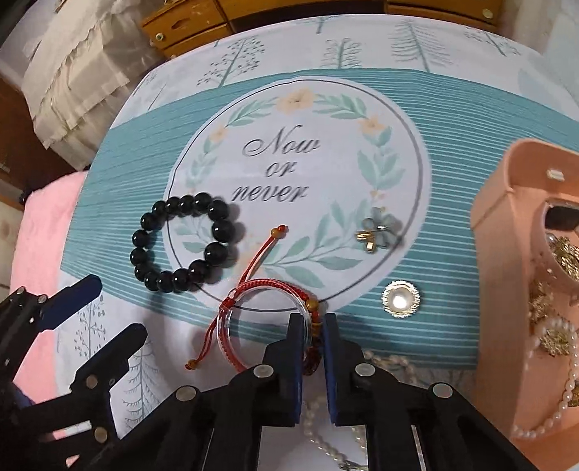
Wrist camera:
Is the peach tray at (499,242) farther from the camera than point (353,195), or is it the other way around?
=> Point (353,195).
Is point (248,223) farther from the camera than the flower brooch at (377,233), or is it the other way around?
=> Point (248,223).
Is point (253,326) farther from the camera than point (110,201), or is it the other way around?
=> Point (110,201).
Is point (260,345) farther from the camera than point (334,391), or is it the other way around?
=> Point (260,345).
